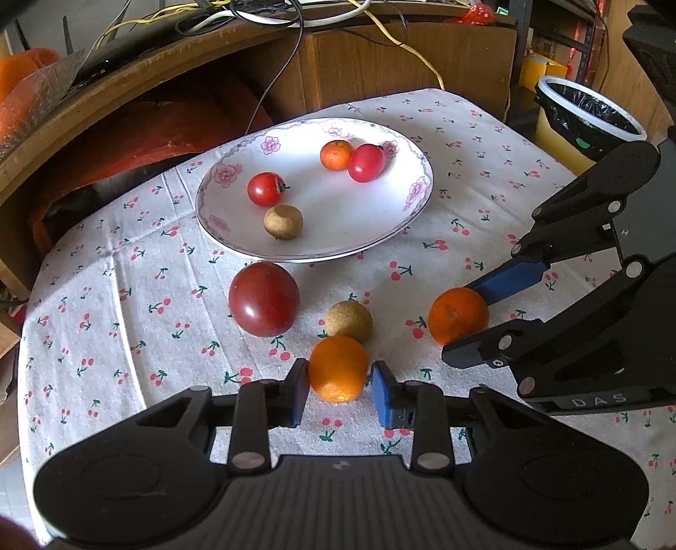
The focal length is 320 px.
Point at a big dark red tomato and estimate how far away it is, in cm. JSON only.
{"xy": [264, 298], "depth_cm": 16.3}
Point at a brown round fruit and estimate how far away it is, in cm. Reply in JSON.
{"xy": [348, 320], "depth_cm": 17.0}
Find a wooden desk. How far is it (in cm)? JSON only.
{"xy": [358, 55], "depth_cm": 29.7}
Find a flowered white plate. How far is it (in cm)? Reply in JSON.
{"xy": [418, 199], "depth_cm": 20.7}
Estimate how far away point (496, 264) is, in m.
0.205
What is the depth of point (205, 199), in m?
0.222
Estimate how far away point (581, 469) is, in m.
0.044
